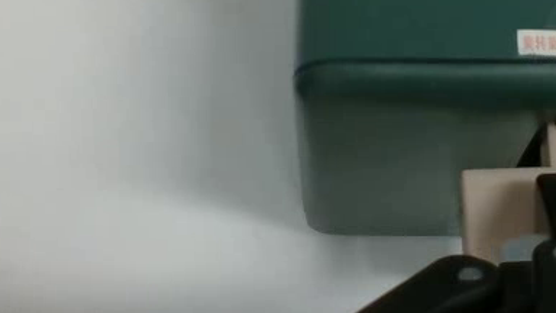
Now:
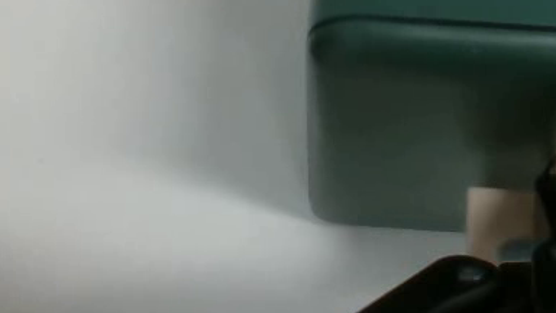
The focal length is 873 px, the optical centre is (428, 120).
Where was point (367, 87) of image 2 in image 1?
[347, 118]
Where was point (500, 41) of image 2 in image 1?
[456, 74]
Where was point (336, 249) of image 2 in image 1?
[334, 257]
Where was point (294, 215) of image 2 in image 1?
[291, 227]
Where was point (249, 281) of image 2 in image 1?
[255, 291]
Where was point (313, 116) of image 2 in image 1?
[303, 142]
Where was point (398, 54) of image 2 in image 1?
[371, 89]
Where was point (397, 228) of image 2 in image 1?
[387, 235]
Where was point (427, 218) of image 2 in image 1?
[413, 224]
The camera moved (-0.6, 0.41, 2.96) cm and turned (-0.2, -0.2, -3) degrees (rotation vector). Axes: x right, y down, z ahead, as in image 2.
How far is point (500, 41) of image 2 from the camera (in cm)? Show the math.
In image 1: (456, 74)
Lens distortion: small
Without the rotation = (456, 74) rotated by (0.2, 0.2, 3) degrees = (462, 73)
Disparity in x = 462 - 500 = -38 px
Pixels from centre = 462 - 428 = 34 px
Depth = (focal length * move right - pixels from centre * move ahead) / disparity = (873 * (-0.6) - 34 * 2.96) / (-38) = (-523.8 - 100.64) / (-38) = -624.44 / (-38) = 16.4 cm
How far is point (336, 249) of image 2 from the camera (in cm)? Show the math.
In image 1: (334, 257)
Lens distortion: small
Without the rotation = (334, 257) rotated by (0.2, 0.2, 3) degrees = (330, 249)
Disparity in x = 330 - 336 = -6 px, too small to triangulate
Estimated depth: about 30.3 cm
